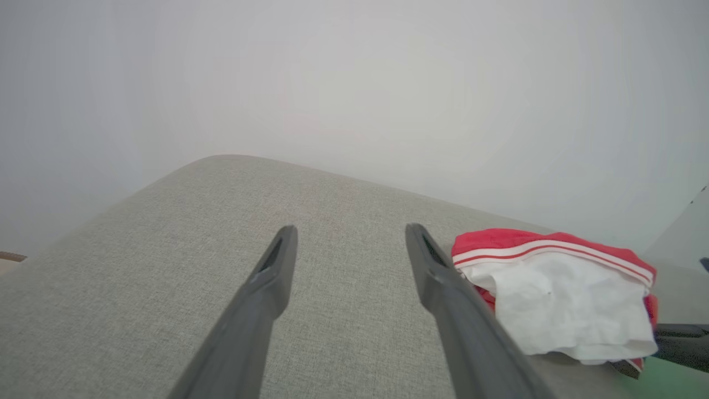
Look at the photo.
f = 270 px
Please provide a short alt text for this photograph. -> Two gripper fingers extend over a grey surface with a bundle of red and white fabric at the right.
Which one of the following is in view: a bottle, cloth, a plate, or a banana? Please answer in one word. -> Cloth
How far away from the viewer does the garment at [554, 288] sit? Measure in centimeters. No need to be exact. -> 22
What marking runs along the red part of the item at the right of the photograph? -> White stripes
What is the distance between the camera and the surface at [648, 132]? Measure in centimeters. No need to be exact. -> 53
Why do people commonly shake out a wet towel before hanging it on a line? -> Shaking it out removes creases and helps the towel dry more evenly.
